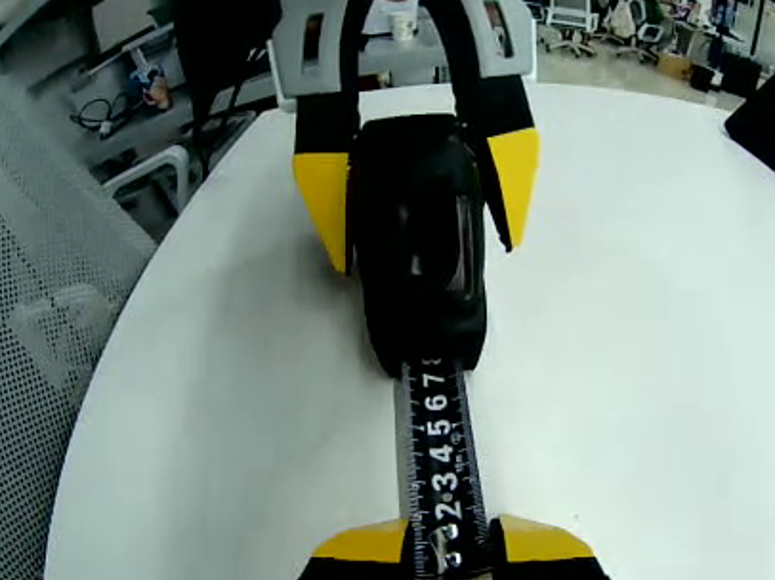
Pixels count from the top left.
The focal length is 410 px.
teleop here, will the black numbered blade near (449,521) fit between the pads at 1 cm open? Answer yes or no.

no

